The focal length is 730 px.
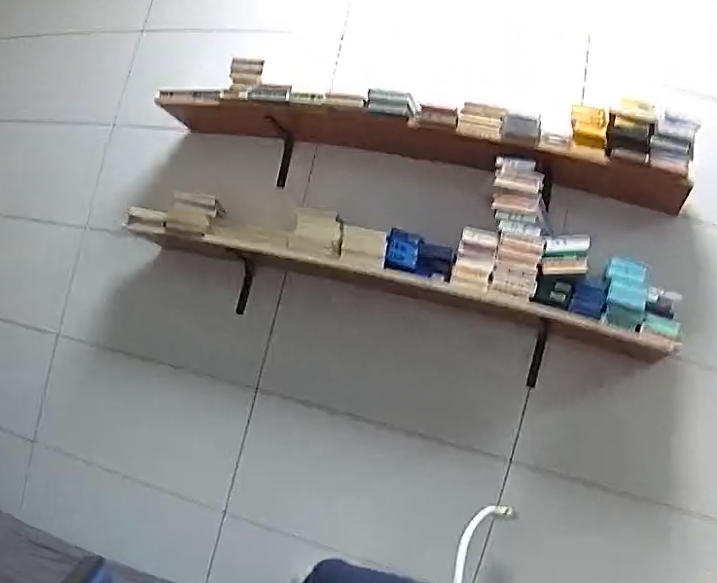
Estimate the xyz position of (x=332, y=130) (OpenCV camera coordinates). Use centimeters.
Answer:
(-5.3, -38.4, 170.6)

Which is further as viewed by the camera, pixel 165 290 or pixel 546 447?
pixel 165 290

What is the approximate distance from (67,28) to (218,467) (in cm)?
148.6

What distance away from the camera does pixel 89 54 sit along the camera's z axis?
80.91 inches

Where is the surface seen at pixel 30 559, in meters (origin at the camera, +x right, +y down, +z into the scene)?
(-0.735, 0.601, 1.435)

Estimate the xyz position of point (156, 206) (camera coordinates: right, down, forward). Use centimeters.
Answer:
(-53.2, -23.5, 187.7)

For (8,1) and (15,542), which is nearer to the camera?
(15,542)

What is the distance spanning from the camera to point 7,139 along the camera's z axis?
2.070 metres

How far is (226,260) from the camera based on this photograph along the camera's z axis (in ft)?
5.874

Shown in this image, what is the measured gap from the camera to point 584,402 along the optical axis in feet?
5.016

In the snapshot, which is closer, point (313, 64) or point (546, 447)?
point (546, 447)

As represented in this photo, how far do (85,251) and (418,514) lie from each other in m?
1.135

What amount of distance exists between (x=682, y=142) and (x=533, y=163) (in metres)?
0.340

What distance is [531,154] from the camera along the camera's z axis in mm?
1546

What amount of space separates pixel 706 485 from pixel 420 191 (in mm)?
937

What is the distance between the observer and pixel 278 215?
70.38 inches

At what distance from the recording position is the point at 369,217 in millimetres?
1730

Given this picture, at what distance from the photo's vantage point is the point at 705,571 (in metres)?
1.385

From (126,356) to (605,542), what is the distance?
125.6cm

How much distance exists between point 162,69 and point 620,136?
1257 mm

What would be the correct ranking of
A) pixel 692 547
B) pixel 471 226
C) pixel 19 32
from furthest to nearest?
pixel 19 32, pixel 471 226, pixel 692 547

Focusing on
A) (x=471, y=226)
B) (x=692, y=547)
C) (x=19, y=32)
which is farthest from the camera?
(x=19, y=32)

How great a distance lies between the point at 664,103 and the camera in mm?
1637
